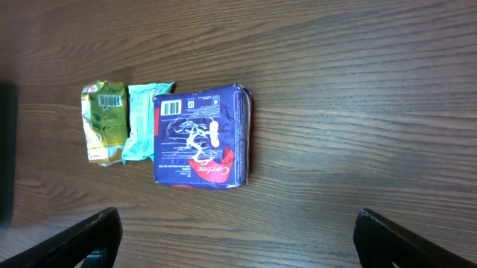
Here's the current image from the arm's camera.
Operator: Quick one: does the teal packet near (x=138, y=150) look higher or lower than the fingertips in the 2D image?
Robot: higher
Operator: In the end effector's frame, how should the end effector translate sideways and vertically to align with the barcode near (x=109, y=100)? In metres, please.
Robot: left: 0.185 / down: 0.031
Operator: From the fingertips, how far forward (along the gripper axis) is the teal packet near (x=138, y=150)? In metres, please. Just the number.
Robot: 0.246
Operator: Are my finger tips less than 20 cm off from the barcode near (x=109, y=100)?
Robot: no
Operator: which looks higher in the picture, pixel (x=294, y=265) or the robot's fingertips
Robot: the robot's fingertips
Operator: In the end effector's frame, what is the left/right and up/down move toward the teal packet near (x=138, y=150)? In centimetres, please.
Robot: left: 14.9 / down: 10.2
